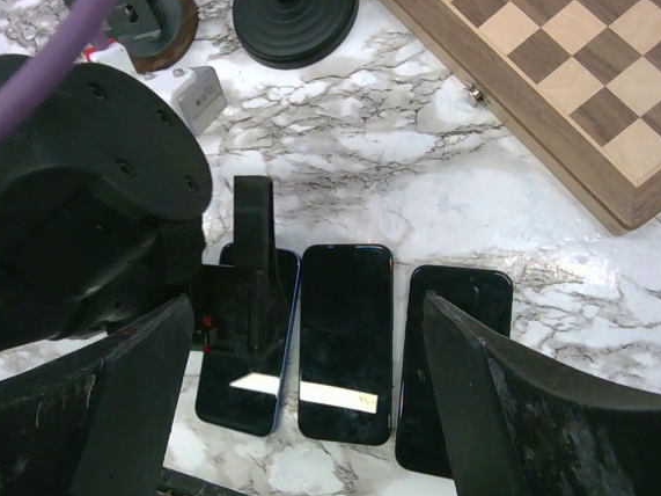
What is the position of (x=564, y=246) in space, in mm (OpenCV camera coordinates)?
(165, -1, 321)

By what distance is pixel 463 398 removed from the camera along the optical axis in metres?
0.105

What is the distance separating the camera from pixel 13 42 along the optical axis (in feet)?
1.566

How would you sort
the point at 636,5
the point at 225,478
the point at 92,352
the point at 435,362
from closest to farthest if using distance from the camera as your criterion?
the point at 92,352 < the point at 435,362 < the point at 636,5 < the point at 225,478

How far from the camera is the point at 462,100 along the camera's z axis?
1.156 feet

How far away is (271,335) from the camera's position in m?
0.279

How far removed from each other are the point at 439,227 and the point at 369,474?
189 mm

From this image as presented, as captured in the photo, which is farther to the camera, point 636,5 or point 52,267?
point 636,5

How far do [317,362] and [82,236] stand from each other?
24.2cm

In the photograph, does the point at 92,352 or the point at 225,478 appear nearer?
the point at 92,352

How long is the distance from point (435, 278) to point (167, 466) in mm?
267

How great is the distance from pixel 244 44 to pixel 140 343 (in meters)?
0.350

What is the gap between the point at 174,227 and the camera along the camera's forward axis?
137 mm

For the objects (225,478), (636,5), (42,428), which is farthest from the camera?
(225,478)

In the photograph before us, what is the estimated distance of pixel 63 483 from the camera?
76mm

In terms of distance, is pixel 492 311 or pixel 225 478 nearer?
pixel 492 311

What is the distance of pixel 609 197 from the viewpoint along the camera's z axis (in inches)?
11.60

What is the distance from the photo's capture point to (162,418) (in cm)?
12.1

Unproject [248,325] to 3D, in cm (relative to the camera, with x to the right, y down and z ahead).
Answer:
(-4.5, 4.2, 24.7)

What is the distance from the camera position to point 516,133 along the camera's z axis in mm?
333

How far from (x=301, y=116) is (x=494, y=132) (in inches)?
6.13

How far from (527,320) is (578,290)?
0.131ft

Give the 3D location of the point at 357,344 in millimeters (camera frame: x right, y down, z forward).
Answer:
(20, 72, 339)
